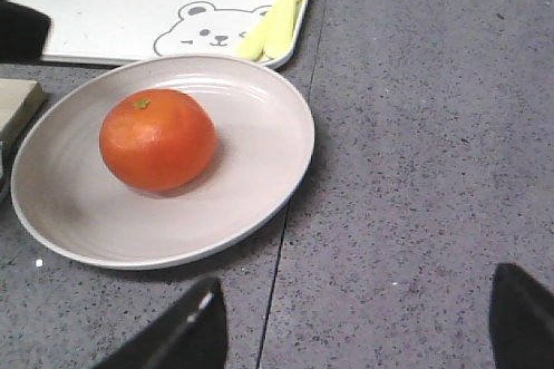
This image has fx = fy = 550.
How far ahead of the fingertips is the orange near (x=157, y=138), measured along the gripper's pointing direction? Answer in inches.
9.3 in.
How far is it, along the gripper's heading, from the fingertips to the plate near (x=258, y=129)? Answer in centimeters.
30.1 cm.
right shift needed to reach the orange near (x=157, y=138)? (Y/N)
N.
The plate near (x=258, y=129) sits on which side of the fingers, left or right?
Left.
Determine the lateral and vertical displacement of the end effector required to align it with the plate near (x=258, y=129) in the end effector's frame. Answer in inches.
Left by 3.1 in / down by 2.1 in.
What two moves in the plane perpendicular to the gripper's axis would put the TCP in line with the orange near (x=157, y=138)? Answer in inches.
Left by 5.1 in / down by 1.5 in.
